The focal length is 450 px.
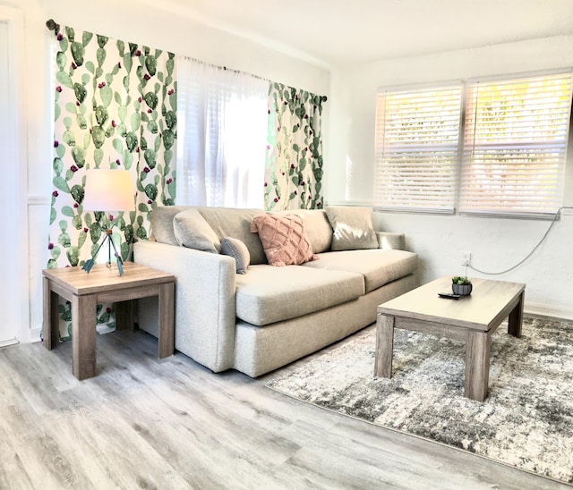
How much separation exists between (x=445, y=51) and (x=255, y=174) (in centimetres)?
217

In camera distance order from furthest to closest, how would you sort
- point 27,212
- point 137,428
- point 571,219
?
1. point 571,219
2. point 27,212
3. point 137,428

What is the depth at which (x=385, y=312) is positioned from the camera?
2402 millimetres

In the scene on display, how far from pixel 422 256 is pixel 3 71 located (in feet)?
12.4

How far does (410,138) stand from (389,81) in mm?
637

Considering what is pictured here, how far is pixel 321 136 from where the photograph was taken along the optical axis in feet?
16.3

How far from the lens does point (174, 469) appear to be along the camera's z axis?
1635 millimetres

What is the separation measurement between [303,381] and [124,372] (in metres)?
0.99

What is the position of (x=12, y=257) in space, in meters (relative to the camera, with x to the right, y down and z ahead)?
(-1.71, 0.08, 2.79)

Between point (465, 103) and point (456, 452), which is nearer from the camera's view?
point (456, 452)

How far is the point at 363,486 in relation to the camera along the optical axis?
157 centimetres

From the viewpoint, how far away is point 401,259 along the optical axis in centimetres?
389

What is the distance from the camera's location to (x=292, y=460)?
1.71 metres

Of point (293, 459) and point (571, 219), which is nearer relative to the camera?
point (293, 459)

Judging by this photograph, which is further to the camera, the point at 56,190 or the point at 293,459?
the point at 56,190

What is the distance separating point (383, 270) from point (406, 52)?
2238 mm

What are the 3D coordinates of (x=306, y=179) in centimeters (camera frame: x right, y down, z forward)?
(22, -71, 482)

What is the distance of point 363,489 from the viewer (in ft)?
5.09

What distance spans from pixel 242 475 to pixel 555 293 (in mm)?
3440

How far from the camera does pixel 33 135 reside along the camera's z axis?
2.77 m

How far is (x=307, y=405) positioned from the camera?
7.07ft

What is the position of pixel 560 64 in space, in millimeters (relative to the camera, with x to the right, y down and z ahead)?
(2310, -1524, 3773)

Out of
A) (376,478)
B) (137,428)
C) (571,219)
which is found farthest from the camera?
(571,219)
